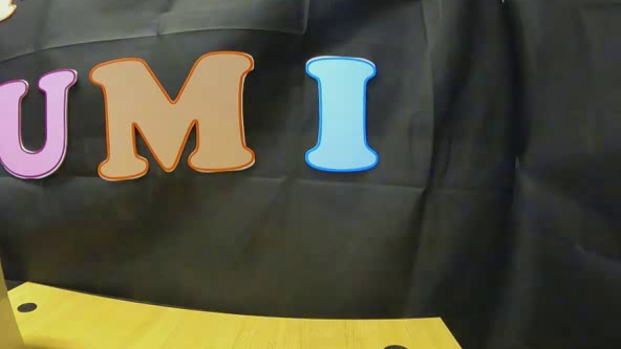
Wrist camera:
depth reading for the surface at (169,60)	27.9 inches
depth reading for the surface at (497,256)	32.3 inches
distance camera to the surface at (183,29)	27.9 inches
